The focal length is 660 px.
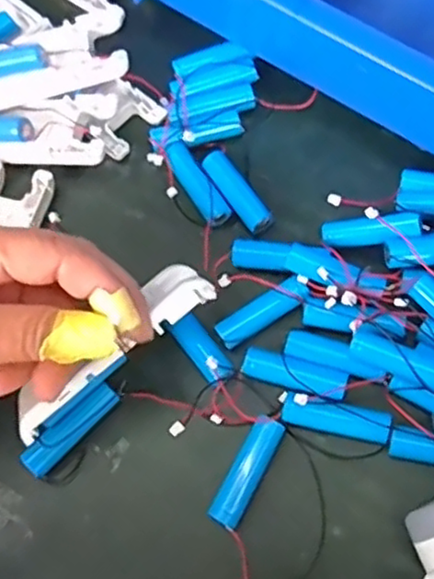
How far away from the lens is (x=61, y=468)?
12.63 inches

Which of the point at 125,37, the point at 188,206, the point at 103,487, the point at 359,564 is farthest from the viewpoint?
the point at 125,37

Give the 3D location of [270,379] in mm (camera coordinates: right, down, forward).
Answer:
(26, 43, 316)

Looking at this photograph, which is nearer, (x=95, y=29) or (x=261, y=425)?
(x=261, y=425)

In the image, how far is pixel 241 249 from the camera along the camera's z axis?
0.336 meters

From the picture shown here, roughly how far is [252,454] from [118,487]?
0.218 ft

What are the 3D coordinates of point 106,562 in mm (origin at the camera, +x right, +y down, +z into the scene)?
(-49, 124, 309)

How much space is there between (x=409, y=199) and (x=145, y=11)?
0.214m

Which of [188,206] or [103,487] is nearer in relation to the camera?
[103,487]

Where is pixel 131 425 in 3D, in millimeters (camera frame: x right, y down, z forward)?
(-40, 65, 325)

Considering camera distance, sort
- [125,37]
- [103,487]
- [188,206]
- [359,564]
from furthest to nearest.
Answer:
[125,37] > [188,206] > [103,487] > [359,564]

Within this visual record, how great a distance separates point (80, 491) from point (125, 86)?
0.731 feet

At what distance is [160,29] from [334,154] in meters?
0.146

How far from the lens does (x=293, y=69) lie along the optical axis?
37.5cm

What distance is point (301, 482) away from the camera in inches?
12.06

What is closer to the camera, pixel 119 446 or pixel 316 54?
pixel 119 446

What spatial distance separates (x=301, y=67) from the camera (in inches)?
14.65

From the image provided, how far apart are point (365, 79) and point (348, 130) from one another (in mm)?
30

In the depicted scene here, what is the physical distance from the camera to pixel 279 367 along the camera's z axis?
0.314m

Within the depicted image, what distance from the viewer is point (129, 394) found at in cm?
32.6

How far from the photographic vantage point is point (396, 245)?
318mm

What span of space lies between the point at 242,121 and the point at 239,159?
0.022 m

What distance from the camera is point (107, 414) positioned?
325 mm
